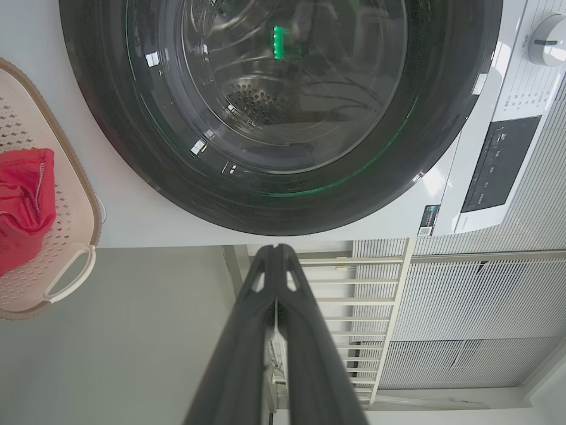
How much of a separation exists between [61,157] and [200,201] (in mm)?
216

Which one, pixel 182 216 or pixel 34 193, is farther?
pixel 182 216

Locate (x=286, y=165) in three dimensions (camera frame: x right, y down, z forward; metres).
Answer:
(0.005, -0.069, 0.425)

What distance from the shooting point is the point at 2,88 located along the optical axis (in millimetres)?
335

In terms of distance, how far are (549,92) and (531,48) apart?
78mm

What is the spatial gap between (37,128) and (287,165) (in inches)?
13.85

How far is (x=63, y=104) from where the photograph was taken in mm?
378

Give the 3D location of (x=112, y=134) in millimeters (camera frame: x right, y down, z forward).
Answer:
(-217, -100, 359)

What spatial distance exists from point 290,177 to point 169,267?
0.745m

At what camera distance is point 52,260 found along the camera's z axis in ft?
1.342

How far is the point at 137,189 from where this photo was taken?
45.6cm

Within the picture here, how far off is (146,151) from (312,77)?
0.238 m

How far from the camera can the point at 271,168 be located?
1.396 feet

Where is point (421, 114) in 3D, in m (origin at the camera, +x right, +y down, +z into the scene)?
(0.170, -0.120, 0.355)

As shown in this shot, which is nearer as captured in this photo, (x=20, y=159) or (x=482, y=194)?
(x=20, y=159)

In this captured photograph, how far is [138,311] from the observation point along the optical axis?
797 mm

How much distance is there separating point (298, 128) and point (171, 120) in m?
0.174

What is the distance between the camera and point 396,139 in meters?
0.377

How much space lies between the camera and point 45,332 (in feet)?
1.638

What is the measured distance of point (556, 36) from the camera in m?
0.323

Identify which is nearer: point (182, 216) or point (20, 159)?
point (20, 159)
